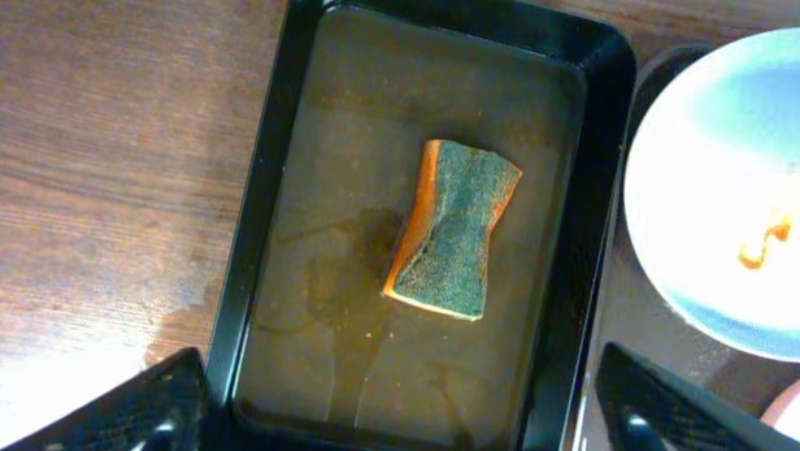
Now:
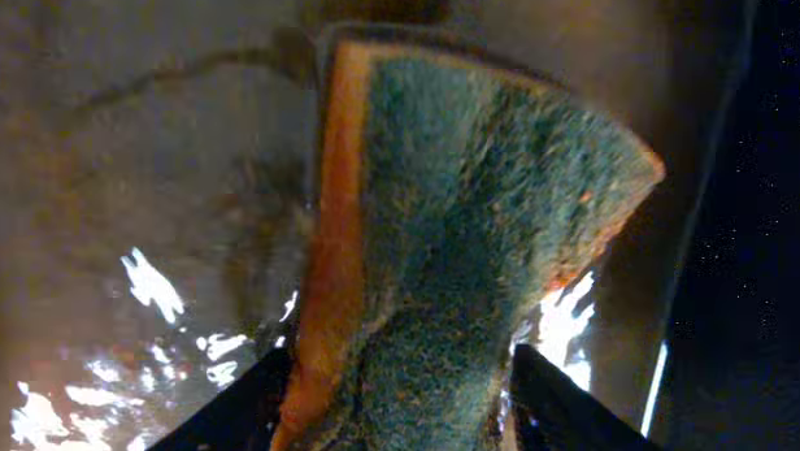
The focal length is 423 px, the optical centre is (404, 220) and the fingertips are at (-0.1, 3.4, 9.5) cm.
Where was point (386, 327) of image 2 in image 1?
[441, 220]
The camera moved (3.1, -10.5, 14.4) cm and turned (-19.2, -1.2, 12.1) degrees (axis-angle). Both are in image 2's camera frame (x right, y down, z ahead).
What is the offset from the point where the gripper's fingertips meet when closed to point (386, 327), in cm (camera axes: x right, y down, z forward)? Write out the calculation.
Same point in image 1: (441, 220)
Lens distortion: small
Corrected for the turn = (441, 220) rotated by (19.2, 1.2, -12.1) degrees = (436, 64)
Shift in y = 64 - 327 = -263 px
Pixels from centre = 64 - 220 = -156 px
Depth = (focal length * move down - pixels from centre * move ahead) / shift = (423 * (-10.5) - (-156) * 14.4) / (-263) = (-4441.5 - (-2246.4)) / (-263) = -2195.1 / (-263) = 8.3 cm
Right of the camera = (x - centre x) * depth / focal length = (386 - 404) * 8.3 / 423 = -0.4 cm
Down from the camera = (y - centre y) * depth / focal length = (327 - 220) * 8.3 / 423 = 2.1 cm
From the fingertips = (right, down, depth) - fingertips = (-0.4, 2.1, 8.3) - (-0.1, 3.4, 9.5) = (-0.3, -1.3, -1.2) cm
Between the fingers? maybe
